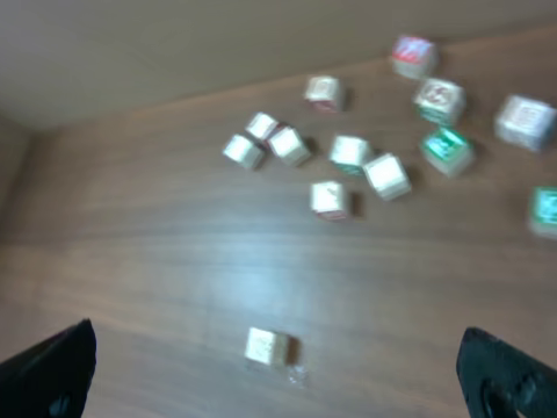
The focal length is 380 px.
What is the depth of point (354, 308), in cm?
37.8
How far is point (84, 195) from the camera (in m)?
0.70
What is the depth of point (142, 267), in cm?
55.3
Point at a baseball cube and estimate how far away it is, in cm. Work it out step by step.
Pixel: (447, 146)
Edges: (431, 133), (465, 168)
Size in the image = sqrt((465 - 431)**2 + (168 - 133)**2) = 49 px
True size ~ 4.9 cm
Distance from the camera = focal length * true size / size in the image = 380 * 4.9 / 49 = 38.0 cm
